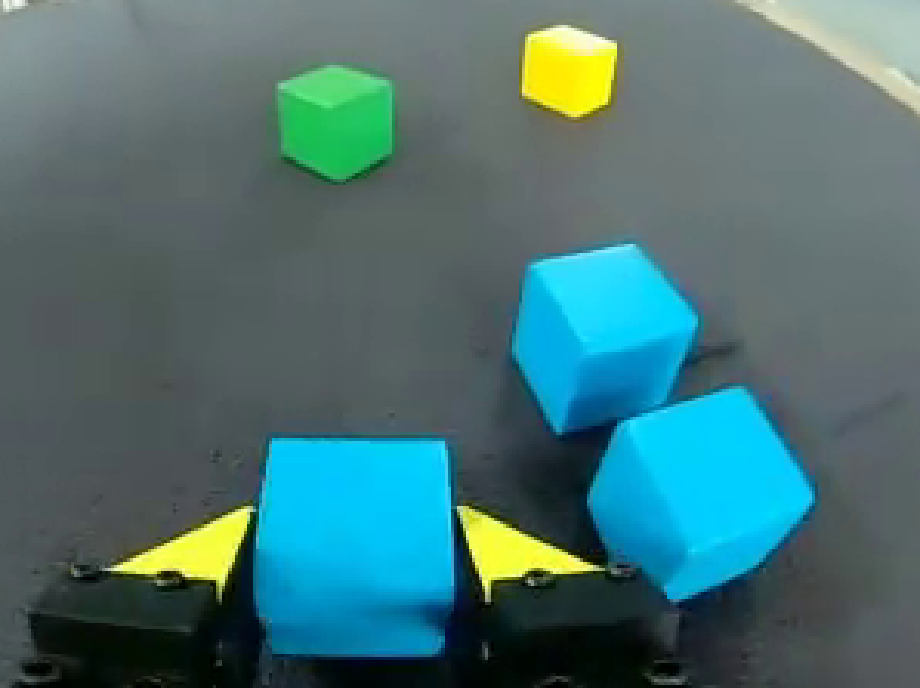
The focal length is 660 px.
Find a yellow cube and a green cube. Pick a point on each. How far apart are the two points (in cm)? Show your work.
Yellow cube: at (566, 63), depth: about 25.9 cm
Green cube: at (334, 109), depth: about 21.5 cm
Difference in the image plane: about 10.1 cm
Depth difference = 25.9 - 21.5 = 4.4 cm
Straight-line distance = sqrt(difference in the image plane^2 + depth difference^2) = sqrt(10.1^2 + 4.4^2) = 11.0 cm
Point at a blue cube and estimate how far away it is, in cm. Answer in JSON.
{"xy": [699, 489], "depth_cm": 9.9}
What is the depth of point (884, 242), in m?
0.199
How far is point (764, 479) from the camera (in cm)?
9.9
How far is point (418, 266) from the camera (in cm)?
19.2
